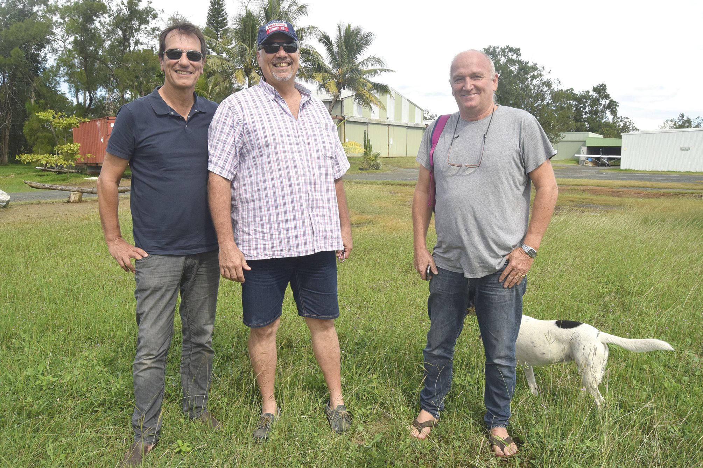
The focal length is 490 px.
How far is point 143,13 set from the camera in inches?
1662

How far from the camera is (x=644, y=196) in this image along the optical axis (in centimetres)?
1689

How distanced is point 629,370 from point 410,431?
1.69 meters

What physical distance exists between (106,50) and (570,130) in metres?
67.0

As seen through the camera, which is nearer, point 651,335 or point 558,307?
point 651,335

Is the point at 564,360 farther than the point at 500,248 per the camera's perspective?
Yes

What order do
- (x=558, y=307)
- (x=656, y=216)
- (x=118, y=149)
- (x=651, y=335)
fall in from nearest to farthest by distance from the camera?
1. (x=118, y=149)
2. (x=651, y=335)
3. (x=558, y=307)
4. (x=656, y=216)

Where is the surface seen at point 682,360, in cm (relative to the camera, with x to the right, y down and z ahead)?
(239, 91, 351)

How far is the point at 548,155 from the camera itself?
2.53 metres

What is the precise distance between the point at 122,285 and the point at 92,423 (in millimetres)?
3151

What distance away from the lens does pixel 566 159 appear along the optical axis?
213ft

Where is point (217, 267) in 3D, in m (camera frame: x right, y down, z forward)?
(-0.78, 0.20, 2.84)

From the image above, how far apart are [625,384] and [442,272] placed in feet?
4.93

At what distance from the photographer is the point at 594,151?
210 ft

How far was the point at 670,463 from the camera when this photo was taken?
2404 mm

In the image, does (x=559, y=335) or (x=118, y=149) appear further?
(x=559, y=335)

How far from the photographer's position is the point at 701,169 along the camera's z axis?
37812 millimetres

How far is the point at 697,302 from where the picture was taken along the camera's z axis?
15.5 ft

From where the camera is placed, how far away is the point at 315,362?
3.46 meters

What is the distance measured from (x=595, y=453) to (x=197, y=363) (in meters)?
2.20

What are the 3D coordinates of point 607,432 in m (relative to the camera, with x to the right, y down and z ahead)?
(1.32, 1.02, 2.51)

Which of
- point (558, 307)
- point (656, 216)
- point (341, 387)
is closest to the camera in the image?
point (341, 387)

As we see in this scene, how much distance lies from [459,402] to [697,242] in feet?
21.6
